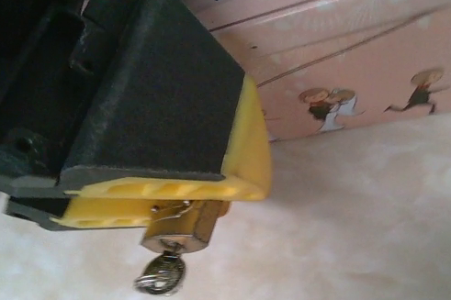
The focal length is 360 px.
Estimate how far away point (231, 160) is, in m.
0.10
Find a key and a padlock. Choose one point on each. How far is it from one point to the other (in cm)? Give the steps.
Key: at (161, 273), depth ≈ 11.6 cm
Padlock: at (185, 227), depth ≈ 11.7 cm
Offset in the image plane ≈ 1.7 cm
Depth offset = 11.7 - 11.6 = 0.1 cm
Straight-line distance = sqrt(offset in the image plane^2 + depth offset^2) = sqrt(1.7^2 + 0.1^2) = 1.7 cm
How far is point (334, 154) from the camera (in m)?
0.19
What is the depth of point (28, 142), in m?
0.08
